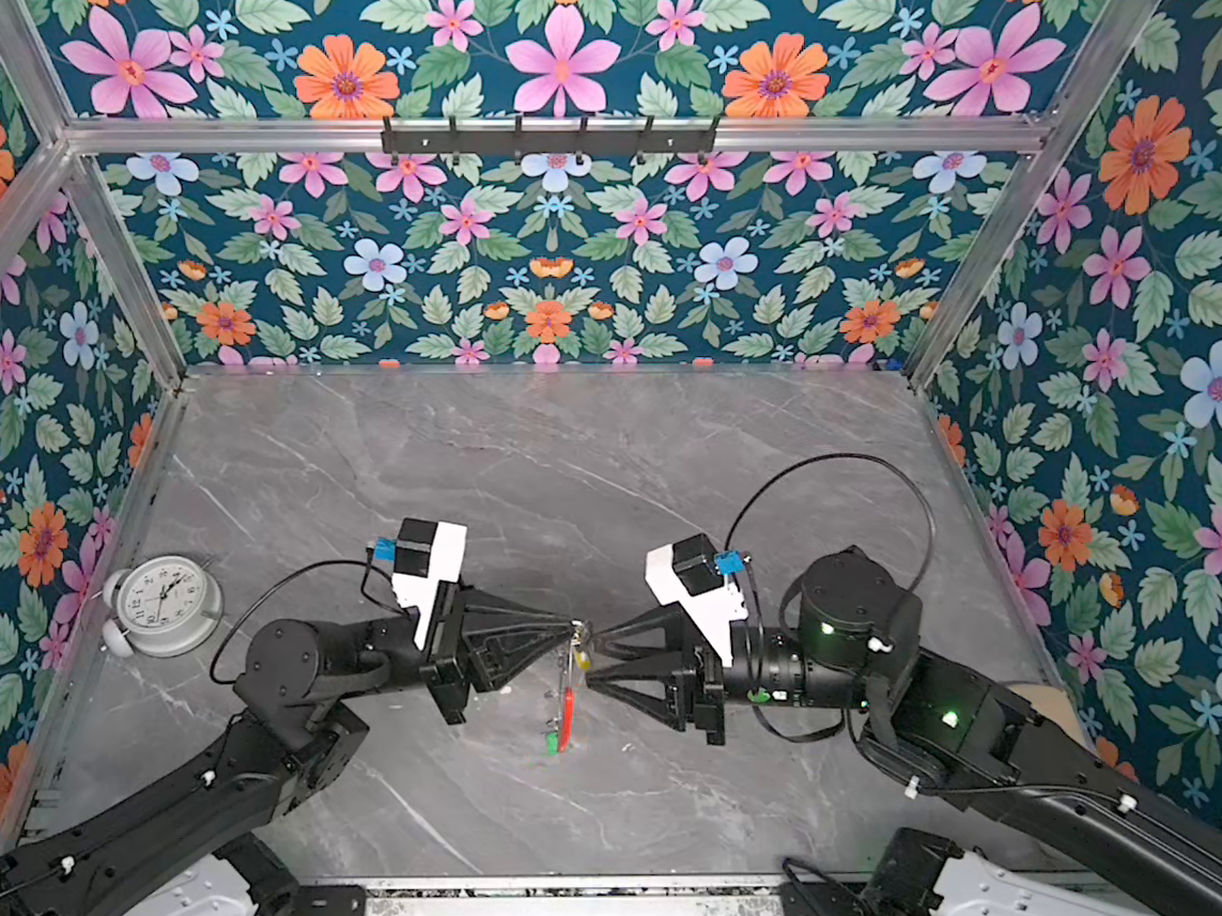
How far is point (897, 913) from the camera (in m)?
0.657
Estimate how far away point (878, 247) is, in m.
1.101
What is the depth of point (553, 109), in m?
0.944
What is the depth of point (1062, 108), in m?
0.917
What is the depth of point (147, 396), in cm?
122.1
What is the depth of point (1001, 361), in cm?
108.5
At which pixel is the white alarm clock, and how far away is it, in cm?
(156, 606), 92.7 cm
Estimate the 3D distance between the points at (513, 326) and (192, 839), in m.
0.851
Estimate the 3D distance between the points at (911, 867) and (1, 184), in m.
1.132
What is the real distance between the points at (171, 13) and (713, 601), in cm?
82.7
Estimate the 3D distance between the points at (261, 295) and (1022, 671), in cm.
111.4
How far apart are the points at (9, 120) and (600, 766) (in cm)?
98.0
